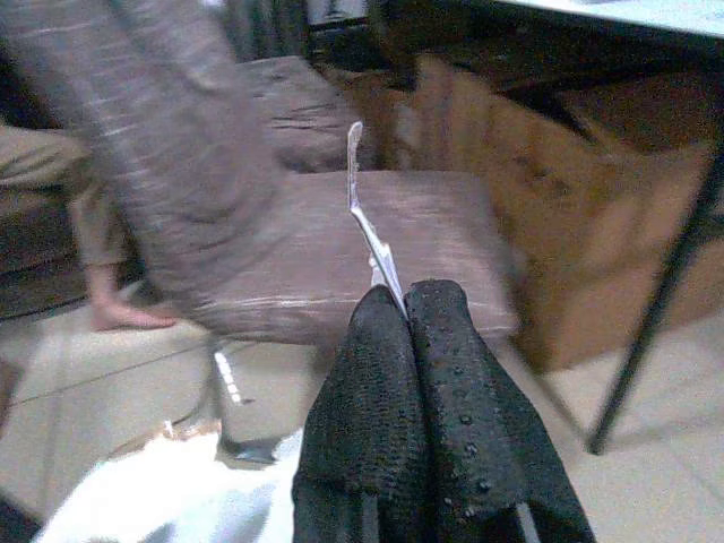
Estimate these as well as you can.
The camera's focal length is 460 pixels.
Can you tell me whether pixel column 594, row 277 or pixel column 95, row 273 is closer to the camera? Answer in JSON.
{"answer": "pixel column 594, row 277"}
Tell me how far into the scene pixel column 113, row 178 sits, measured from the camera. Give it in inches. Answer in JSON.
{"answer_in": 20.1}
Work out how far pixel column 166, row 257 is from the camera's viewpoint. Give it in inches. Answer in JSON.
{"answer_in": 22.4}
